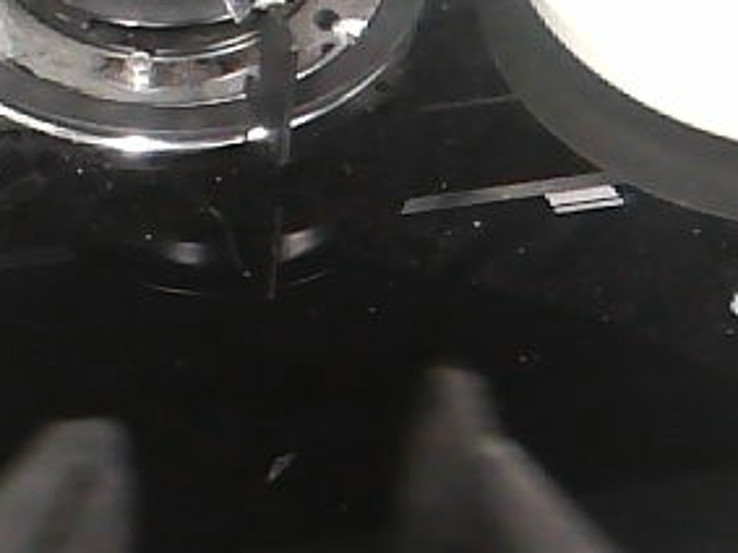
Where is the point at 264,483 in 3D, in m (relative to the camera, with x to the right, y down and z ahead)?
(-0.026, 0.051, 0.319)

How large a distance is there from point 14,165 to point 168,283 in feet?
0.204

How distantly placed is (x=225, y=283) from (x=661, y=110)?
146mm

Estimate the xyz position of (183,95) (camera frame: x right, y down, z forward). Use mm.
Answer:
(-56, -54, 379)

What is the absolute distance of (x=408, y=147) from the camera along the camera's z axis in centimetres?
38.9

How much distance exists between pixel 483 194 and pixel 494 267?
27mm

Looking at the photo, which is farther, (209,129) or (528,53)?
(528,53)

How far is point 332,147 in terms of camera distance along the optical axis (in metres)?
0.386

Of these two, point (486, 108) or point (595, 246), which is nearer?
point (595, 246)

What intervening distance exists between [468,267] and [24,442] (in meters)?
0.131

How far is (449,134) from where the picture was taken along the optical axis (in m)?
0.395

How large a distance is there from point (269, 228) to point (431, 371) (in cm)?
6.4

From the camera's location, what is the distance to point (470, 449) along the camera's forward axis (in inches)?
4.27

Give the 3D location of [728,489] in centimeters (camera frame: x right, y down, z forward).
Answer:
(9.0, 5.3, 33.2)

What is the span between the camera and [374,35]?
1.329 ft

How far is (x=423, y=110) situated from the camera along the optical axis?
40.0 centimetres

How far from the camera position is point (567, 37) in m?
0.407

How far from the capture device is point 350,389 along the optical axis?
33.7 centimetres

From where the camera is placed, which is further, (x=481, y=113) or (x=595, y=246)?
(x=481, y=113)

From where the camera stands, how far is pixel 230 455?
32.2 centimetres

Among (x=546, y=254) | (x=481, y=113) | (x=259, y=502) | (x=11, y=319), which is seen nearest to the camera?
(x=259, y=502)

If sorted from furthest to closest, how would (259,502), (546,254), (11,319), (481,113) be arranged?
(481,113)
(546,254)
(11,319)
(259,502)

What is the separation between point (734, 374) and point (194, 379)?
145 mm
